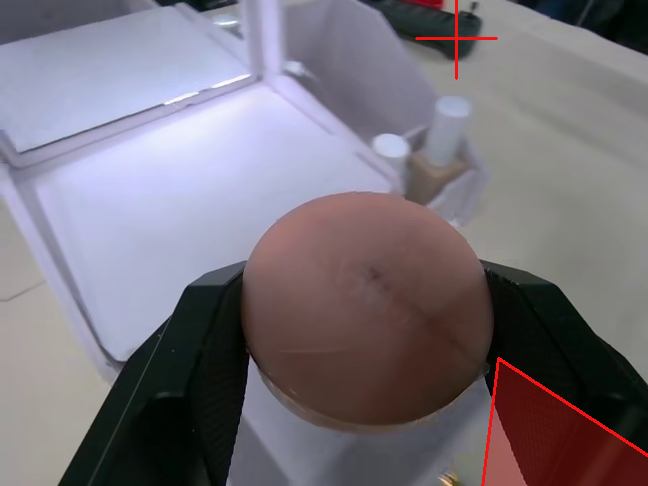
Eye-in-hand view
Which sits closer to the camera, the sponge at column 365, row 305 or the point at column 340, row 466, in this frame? the sponge at column 365, row 305
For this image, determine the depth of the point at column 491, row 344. approximately 8.7 cm
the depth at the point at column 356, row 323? approximately 8.1 cm
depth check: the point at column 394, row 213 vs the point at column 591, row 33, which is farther the point at column 591, row 33
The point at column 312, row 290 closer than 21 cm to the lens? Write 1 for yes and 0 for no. 1
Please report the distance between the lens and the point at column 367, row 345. approximately 7.9 cm
